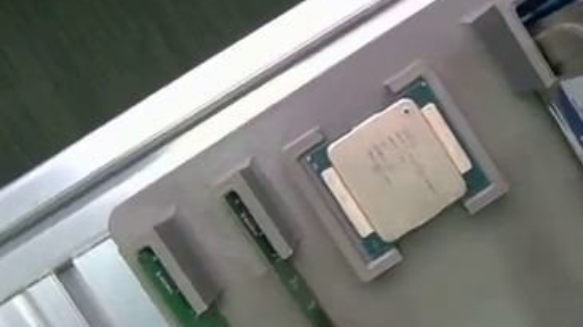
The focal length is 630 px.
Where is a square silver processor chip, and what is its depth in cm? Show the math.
Pixel: (393, 163)
Endpoints: (366, 122), (430, 219)
Apparent span = √((430 − 366)² + (219 − 122)²) = 116 px
True span ≈ 4.3 cm
Depth = focal length × true span / apparent span = 630 × 4.3 / 116 = 23.4 cm
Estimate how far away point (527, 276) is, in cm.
24.8
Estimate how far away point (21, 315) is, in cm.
24.8
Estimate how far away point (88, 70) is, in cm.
105.8
